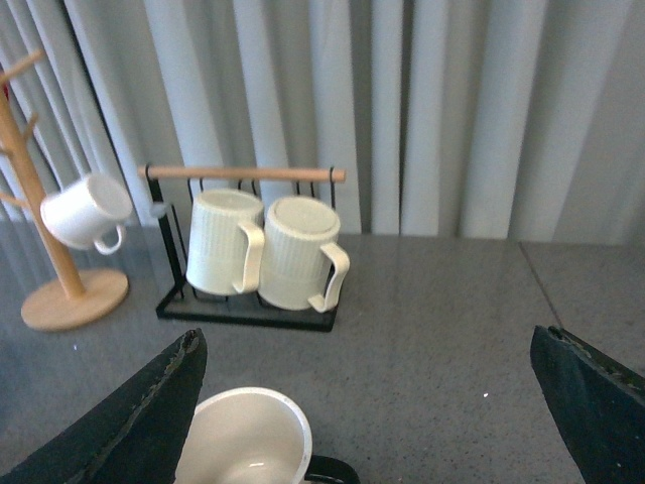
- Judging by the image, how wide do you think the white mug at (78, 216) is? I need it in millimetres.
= 91
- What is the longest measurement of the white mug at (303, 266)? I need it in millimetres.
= 120
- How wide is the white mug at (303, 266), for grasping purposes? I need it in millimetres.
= 83
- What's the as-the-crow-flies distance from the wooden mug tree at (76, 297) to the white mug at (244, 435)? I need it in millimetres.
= 361
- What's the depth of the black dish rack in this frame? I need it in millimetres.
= 536
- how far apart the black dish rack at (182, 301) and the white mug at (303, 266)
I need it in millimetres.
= 223
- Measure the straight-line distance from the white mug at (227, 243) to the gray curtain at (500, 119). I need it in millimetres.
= 421
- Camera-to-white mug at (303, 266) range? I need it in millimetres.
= 401
